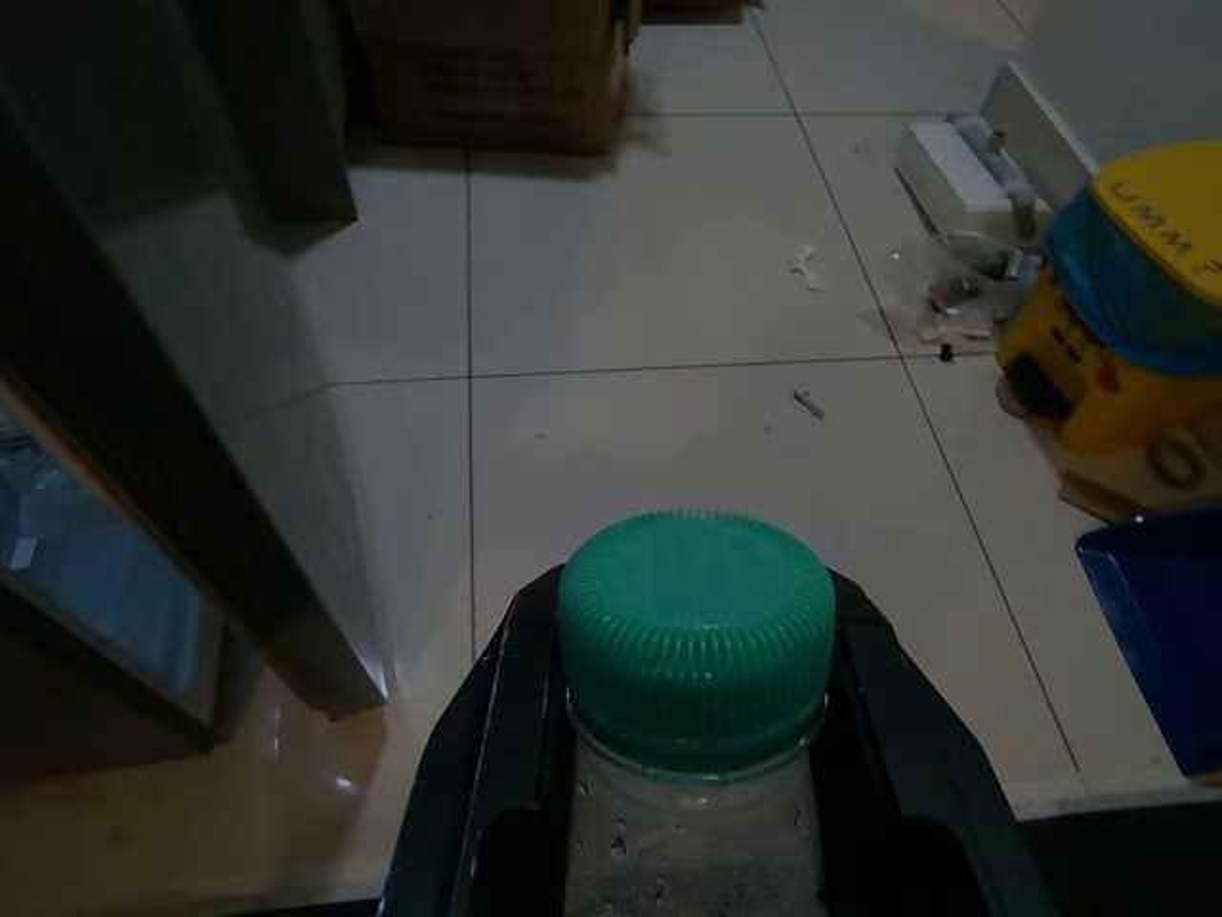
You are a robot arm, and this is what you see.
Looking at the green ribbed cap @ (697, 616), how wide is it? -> Approximately 2.5 cm.
